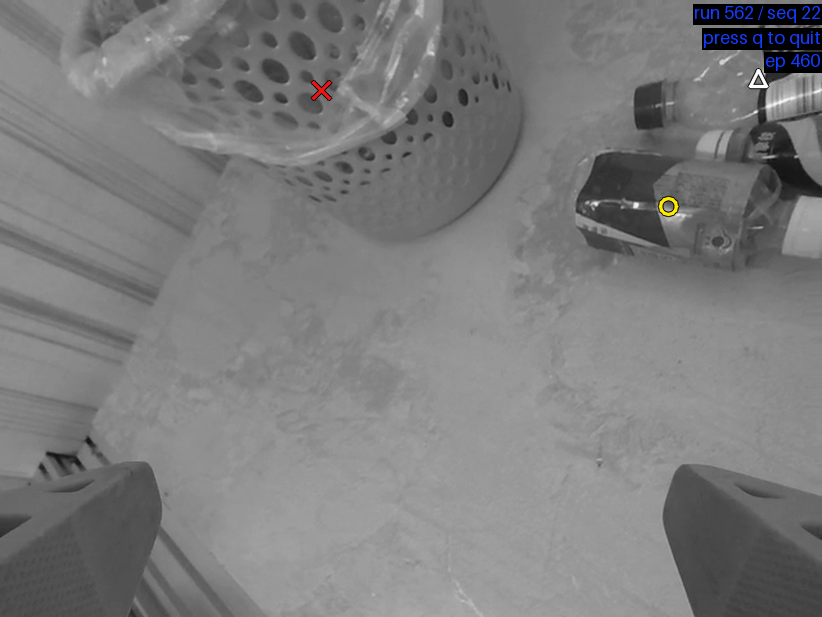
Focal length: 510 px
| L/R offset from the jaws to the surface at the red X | left: 52 mm |
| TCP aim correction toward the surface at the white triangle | right: 205 mm, up: 59 mm |
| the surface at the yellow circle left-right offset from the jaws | right: 140 mm |
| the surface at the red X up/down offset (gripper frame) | up: 53 mm |
